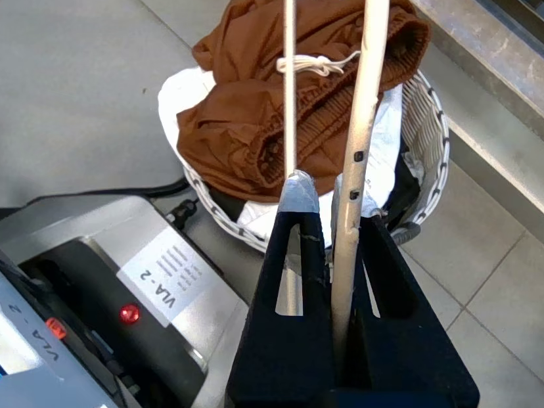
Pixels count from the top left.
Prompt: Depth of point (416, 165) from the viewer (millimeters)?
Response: 624

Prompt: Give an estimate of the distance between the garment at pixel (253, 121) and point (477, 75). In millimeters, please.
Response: 448

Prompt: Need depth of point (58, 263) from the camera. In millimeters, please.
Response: 587

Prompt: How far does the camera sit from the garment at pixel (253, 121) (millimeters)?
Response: 491

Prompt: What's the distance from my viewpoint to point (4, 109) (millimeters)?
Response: 902

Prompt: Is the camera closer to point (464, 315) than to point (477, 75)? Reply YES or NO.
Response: NO

